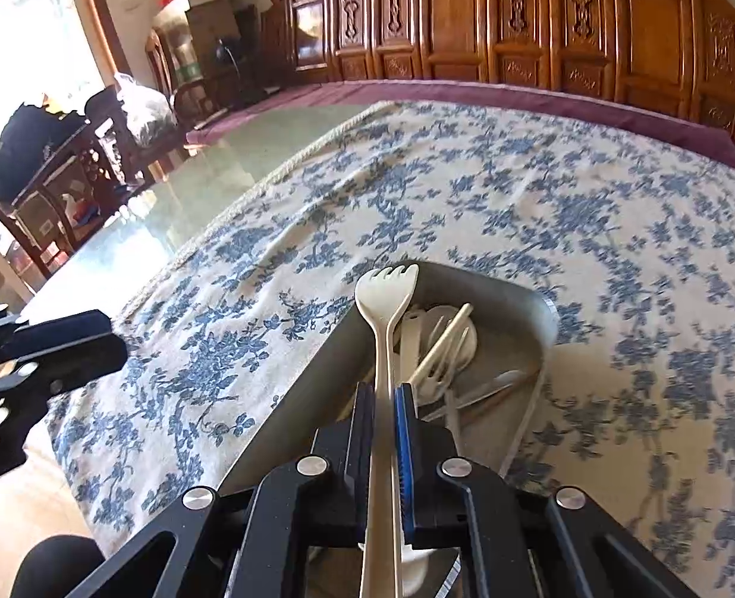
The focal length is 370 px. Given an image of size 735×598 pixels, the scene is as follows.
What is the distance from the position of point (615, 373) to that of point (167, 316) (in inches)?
16.11

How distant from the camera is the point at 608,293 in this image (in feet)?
0.828

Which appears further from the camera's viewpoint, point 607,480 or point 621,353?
point 621,353

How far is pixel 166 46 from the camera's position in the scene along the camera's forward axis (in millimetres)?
1296

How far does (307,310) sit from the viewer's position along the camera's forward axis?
31.1 cm

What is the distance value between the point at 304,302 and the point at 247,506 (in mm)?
252

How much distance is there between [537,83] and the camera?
960 millimetres

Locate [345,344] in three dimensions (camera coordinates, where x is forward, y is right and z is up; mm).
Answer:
(227, -14, -28)

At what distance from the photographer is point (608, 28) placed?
70.1cm

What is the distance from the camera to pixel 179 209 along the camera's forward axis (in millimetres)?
537

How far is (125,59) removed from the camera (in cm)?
136.9

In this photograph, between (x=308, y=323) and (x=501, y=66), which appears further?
(x=501, y=66)

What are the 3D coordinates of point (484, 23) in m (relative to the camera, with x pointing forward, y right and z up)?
(0.940, 0.383, 0.940)

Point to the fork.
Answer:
(383, 356)

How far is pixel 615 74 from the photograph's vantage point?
77.4cm

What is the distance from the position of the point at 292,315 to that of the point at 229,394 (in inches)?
3.39

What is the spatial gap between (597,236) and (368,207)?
9.62 inches
